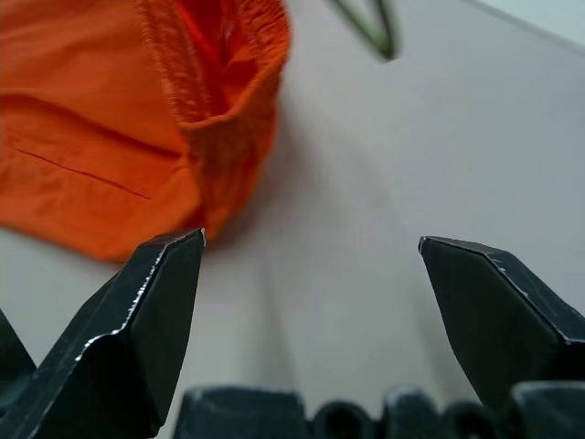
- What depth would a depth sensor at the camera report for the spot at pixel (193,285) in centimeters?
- 9.0 centimeters
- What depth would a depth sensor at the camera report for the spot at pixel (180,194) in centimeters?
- 17.2 centimeters
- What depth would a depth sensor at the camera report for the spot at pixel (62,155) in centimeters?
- 20.6 centimeters
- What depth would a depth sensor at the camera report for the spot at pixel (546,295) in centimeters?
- 6.3 centimeters
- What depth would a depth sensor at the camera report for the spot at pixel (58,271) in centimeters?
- 17.9 centimeters
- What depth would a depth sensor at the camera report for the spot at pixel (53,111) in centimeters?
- 21.8 centimeters
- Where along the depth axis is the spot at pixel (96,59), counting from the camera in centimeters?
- 23.9 centimeters
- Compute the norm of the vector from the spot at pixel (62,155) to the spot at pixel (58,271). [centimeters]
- 6.9 centimeters
